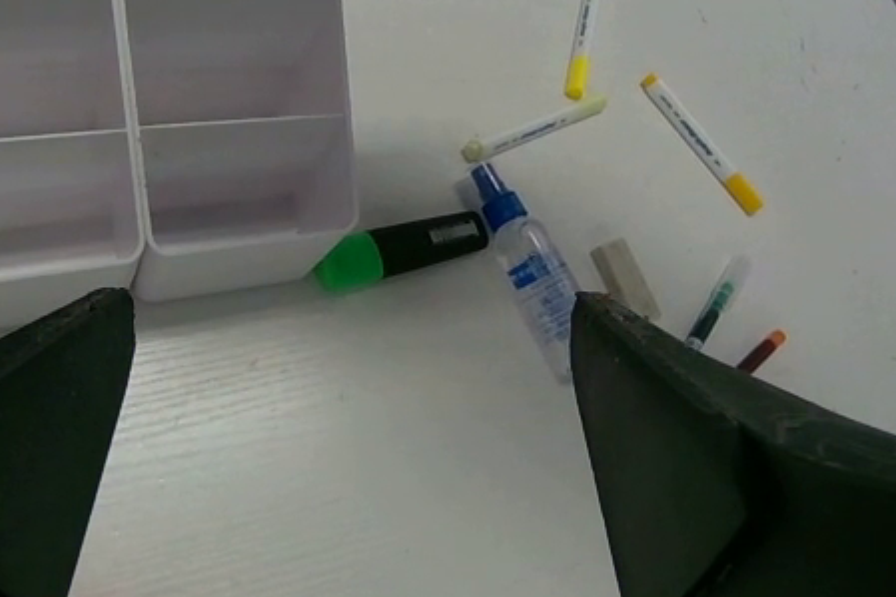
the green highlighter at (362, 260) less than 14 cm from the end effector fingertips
no
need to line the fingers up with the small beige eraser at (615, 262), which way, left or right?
right
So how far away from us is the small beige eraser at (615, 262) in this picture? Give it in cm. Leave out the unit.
48.2
